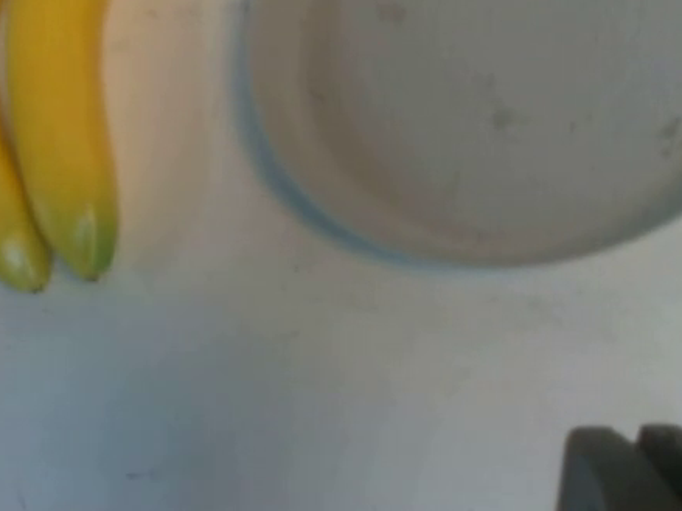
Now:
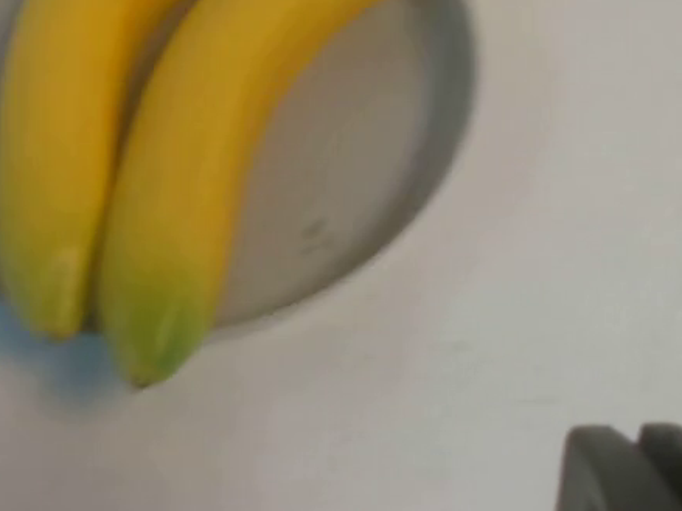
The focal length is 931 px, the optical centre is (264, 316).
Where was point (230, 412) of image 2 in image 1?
[585, 308]
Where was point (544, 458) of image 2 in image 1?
out of view
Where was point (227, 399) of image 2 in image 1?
[581, 296]
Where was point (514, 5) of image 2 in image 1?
out of view
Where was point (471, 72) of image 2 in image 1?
out of view
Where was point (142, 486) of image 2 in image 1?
[509, 381]
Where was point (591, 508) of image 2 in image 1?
on the gripper
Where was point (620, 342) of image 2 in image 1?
out of view
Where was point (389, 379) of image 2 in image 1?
out of view
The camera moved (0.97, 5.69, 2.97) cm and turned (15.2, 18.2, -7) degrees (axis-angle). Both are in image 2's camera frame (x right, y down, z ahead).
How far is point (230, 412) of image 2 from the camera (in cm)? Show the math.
In image 1: (585, 308)
Lens distortion: small
Corrected for the turn = (585, 308) rotated by (-15.2, -18.2, 7) degrees = (266, 576)
Disparity in y = 576 − 412 = 164 px
Pixels from centre = 576 − 316 = 260 px
Depth = (focal length × move down − pixels from centre × move ahead) / disparity = (931 × 5.69 − 260 × 2.97) / 164 = (5297.39 − 772.2) / 164 = 4525.19 / 164 = 27.6 cm
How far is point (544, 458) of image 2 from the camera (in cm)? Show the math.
In image 1: out of view, so can't triangulate
Estimated depth ≈ 27.2 cm
